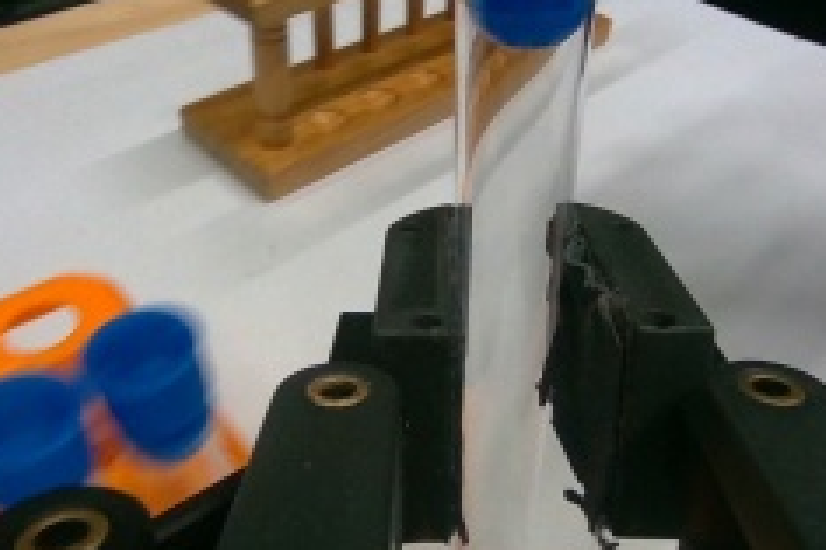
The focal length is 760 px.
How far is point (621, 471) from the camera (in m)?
0.074
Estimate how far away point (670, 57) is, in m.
0.439
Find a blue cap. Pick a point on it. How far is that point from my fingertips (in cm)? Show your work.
Where the fingertips would meet: pixel (502, 297), depth ≈ 11.4 cm
Blue cap: pixel (141, 362), depth ≈ 10.4 cm
Forward = object depth - fingertip depth = 10.4 - 11.4 = -1.0 cm
Right of the fingertips ≈ -5.0 cm
Down from the fingertips ≈ 0.8 cm
Straight-line distance = sqrt(forward^2 + right^2 + down^2) = sqrt((-1.0)^2 + (-5.0)^2 + 0.8^2) = 5.2 cm
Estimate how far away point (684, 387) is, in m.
0.071
